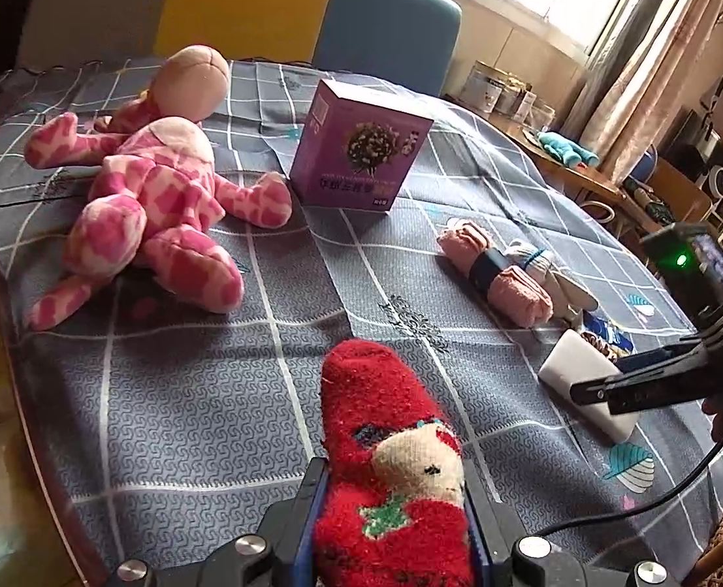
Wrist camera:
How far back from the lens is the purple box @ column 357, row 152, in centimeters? 35.9
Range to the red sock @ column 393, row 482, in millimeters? 87
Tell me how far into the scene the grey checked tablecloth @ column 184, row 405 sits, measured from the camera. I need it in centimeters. 18.8
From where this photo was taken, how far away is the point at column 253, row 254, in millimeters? 304
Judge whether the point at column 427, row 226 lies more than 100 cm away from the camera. no
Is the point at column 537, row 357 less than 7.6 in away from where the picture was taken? no
